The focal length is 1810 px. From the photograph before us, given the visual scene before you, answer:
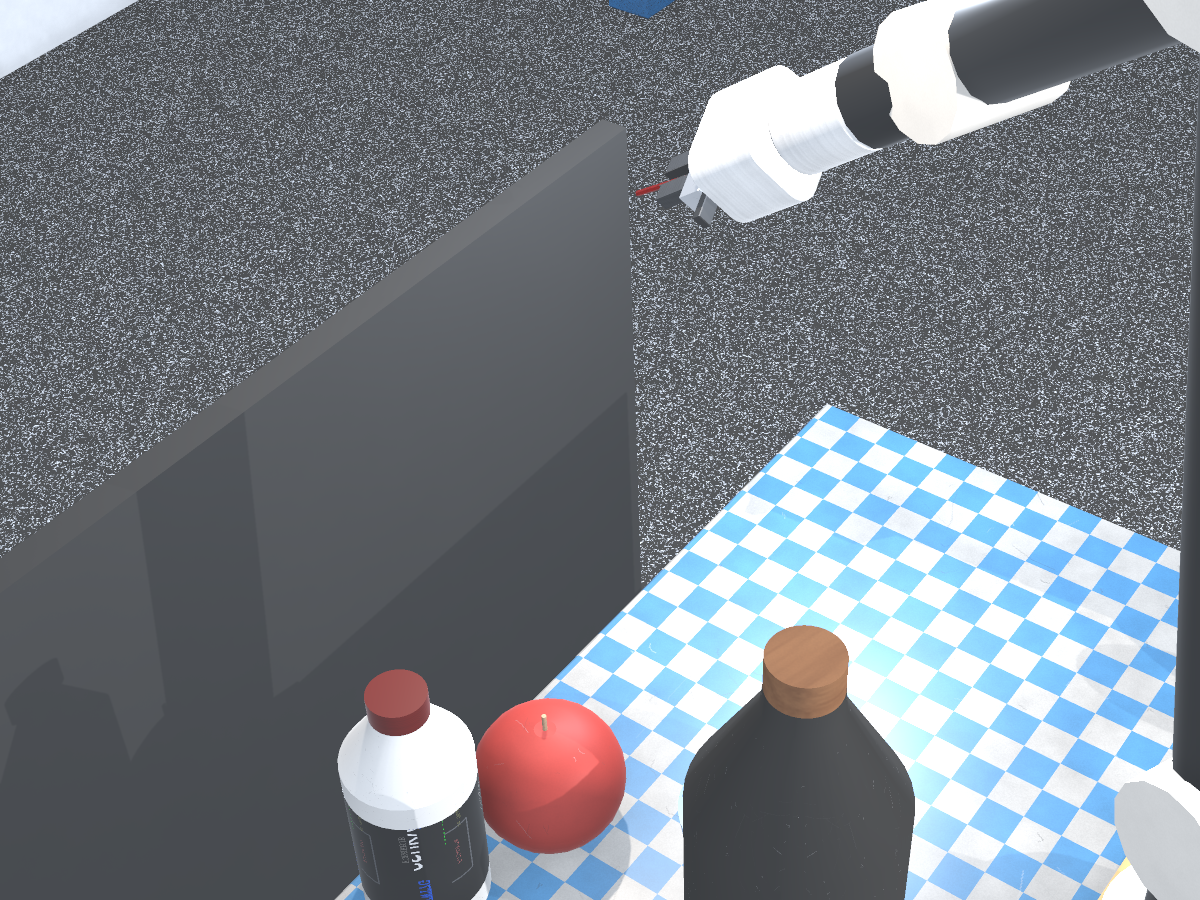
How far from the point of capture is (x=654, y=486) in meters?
2.505

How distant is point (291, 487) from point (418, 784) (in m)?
0.269

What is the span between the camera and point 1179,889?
801 mm

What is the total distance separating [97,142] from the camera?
325.2 cm

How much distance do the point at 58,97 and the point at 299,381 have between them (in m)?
2.567

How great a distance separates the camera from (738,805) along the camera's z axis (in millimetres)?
660

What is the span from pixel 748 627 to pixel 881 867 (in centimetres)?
41.4

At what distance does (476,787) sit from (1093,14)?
456 mm

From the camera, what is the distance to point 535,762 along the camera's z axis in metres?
0.913

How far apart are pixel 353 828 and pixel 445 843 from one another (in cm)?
4.7

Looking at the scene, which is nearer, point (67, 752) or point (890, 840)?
point (890, 840)

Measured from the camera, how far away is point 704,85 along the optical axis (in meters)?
3.322

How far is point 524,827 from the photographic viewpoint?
3.006ft

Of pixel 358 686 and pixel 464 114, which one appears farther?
pixel 464 114

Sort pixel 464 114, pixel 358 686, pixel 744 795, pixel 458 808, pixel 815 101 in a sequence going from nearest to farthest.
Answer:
pixel 744 795, pixel 458 808, pixel 815 101, pixel 358 686, pixel 464 114

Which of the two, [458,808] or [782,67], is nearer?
[458,808]

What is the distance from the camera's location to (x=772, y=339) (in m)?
2.744

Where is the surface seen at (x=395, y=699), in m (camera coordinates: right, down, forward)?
(-0.095, 0.116, 0.846)

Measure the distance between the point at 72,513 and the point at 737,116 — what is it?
417mm

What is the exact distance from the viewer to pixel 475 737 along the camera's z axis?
4.479ft

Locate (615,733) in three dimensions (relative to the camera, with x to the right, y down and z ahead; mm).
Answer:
(9, 159, 1017)

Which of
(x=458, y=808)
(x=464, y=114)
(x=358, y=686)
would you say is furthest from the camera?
(x=464, y=114)

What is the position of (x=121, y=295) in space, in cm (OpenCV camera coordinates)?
(-76.4, -24.7, 289.4)
